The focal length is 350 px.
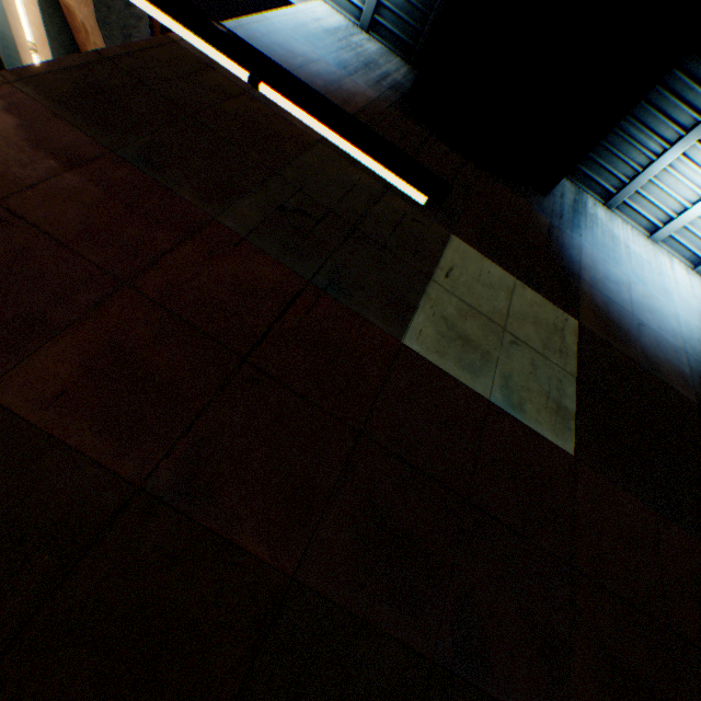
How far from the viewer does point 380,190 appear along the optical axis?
21.1 ft

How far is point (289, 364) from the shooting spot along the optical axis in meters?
4.04

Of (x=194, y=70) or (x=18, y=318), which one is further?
(x=194, y=70)

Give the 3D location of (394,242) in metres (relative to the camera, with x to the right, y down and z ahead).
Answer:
(0.74, -1.80, 5.86)

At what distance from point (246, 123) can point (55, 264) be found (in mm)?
3954

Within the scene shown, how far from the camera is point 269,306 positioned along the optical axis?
4316 mm

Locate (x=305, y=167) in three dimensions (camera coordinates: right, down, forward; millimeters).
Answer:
(-767, -3098, 5918)

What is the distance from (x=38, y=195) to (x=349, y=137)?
3.48m

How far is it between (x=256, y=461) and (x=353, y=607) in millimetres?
1555

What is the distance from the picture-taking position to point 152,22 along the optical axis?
12500mm

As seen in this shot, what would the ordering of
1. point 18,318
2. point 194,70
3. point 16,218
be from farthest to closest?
point 194,70 → point 16,218 → point 18,318

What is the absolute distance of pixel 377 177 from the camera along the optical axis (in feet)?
21.6

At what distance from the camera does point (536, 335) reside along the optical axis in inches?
240

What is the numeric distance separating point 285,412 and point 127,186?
3466mm

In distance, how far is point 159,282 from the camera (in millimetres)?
3918

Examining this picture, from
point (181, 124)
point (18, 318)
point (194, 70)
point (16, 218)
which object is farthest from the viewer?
point (194, 70)

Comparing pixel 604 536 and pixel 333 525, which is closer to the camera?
pixel 333 525

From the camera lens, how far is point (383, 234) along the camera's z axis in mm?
5844

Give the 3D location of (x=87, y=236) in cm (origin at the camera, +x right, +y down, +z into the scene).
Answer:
(-290, -126, 385)

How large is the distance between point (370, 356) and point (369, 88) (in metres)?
7.35

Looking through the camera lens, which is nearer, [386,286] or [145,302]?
[145,302]

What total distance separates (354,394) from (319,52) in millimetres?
8582

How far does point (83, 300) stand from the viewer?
351 centimetres
